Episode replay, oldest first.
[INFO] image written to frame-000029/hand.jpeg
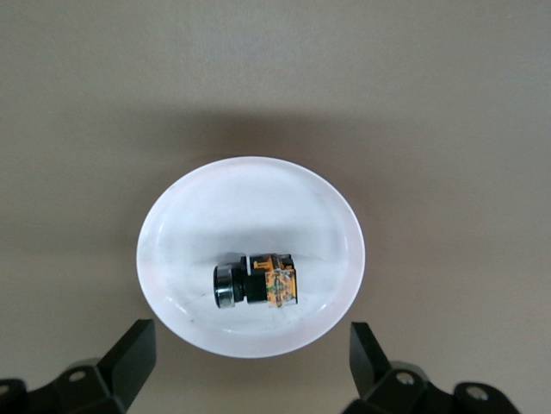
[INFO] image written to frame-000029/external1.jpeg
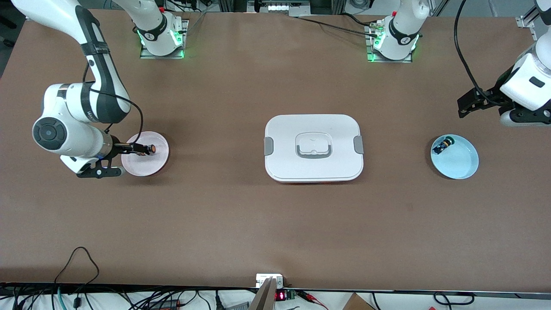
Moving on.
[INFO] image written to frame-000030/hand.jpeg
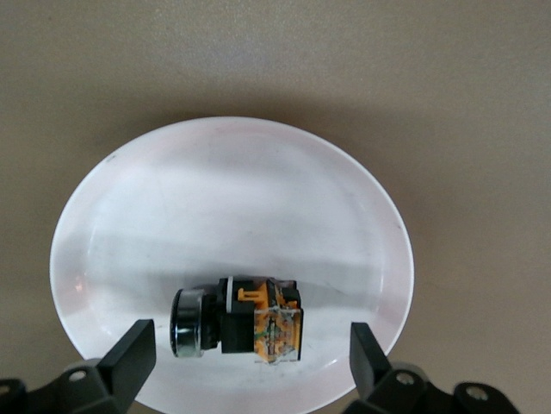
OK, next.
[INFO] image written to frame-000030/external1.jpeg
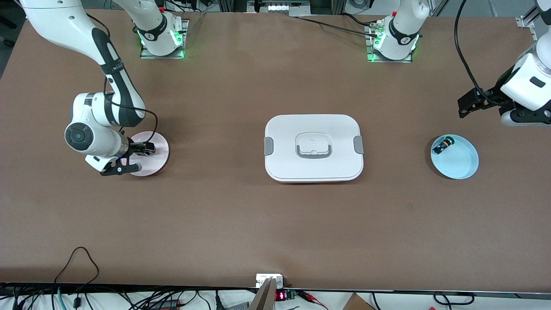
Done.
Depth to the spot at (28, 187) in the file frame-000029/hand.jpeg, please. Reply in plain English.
258 millimetres or so.
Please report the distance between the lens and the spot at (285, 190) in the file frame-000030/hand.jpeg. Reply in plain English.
Around 171 millimetres.
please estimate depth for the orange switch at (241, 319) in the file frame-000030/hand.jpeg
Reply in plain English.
I'd estimate 164 millimetres.
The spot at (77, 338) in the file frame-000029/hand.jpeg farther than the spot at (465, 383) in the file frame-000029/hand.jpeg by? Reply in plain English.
About 205 millimetres.
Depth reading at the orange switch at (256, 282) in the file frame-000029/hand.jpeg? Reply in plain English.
264 millimetres or so.
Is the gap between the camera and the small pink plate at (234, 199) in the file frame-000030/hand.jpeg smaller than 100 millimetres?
no
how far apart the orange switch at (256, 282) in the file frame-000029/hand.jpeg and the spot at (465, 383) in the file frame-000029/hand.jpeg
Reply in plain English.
Just about 178 millimetres.
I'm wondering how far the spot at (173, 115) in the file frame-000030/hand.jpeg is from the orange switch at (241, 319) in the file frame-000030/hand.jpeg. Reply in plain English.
Roughly 104 millimetres in a straight line.
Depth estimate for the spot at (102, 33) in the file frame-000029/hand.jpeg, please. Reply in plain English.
Looks like 225 millimetres.
